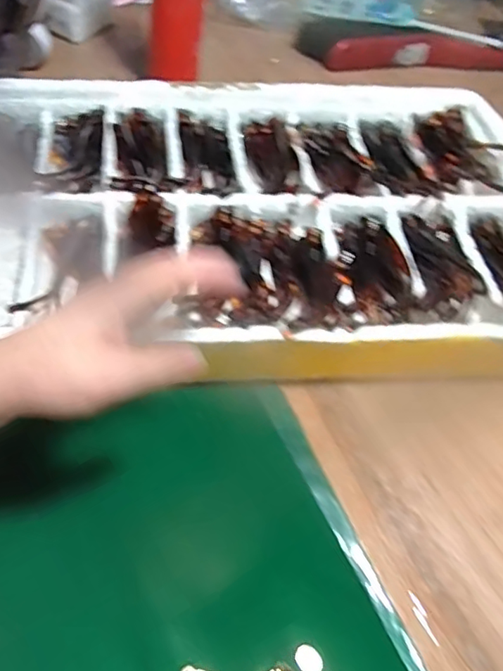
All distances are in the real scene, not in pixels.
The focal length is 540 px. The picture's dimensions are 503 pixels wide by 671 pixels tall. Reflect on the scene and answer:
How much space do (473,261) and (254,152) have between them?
0.805ft

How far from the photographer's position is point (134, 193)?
1.613ft

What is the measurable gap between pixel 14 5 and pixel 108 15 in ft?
0.754

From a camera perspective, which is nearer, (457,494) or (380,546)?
(380,546)

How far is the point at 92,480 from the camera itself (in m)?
0.370

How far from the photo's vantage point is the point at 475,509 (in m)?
0.418

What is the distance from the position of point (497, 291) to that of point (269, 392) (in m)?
0.222

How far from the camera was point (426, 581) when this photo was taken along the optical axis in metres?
0.375

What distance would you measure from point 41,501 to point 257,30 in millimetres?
756

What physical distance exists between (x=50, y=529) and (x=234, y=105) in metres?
0.484

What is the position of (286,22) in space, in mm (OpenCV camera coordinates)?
(39, -443, 830)

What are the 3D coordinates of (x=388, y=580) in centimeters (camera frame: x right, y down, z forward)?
(9.0, 17.0, 37.0)

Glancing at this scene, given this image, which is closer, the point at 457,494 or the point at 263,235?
the point at 457,494

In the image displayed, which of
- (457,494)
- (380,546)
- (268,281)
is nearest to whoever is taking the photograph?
(380,546)

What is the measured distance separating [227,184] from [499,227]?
265 millimetres

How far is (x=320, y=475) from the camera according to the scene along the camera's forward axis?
40.9cm

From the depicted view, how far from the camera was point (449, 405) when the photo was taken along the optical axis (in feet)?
1.550

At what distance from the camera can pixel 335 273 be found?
48.5 centimetres

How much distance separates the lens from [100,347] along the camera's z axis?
0.842ft

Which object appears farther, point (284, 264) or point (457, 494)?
point (284, 264)

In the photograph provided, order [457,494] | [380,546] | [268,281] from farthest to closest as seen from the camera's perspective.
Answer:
[268,281] → [457,494] → [380,546]

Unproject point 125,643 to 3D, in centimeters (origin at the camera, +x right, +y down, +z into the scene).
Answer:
(-8.0, 19.3, 31.0)

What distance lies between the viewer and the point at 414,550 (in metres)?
0.387
